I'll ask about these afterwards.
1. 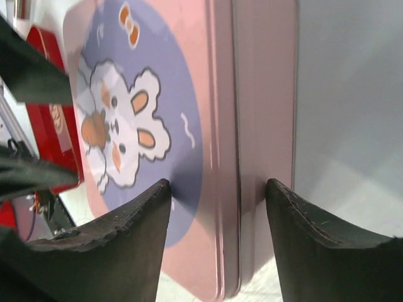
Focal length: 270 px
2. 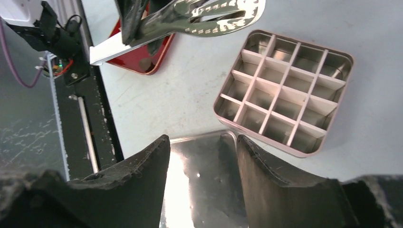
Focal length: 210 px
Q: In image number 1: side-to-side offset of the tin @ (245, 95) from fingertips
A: right 13 mm
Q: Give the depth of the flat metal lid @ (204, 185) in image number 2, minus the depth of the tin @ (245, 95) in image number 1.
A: 258 mm
